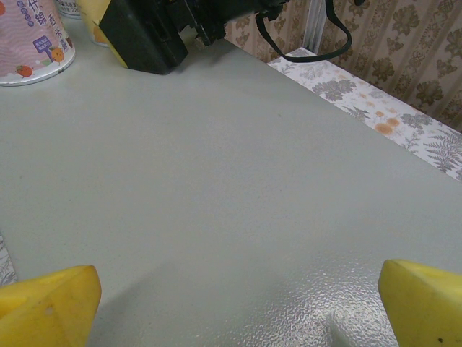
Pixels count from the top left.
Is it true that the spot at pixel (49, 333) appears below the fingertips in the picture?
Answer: yes
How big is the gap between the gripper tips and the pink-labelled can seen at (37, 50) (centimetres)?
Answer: 22.6 centimetres
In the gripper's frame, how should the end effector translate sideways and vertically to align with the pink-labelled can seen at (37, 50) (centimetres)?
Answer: left 14.9 centimetres, up 6.4 centimetres
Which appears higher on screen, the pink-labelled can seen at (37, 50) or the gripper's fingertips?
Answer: the pink-labelled can seen at (37, 50)
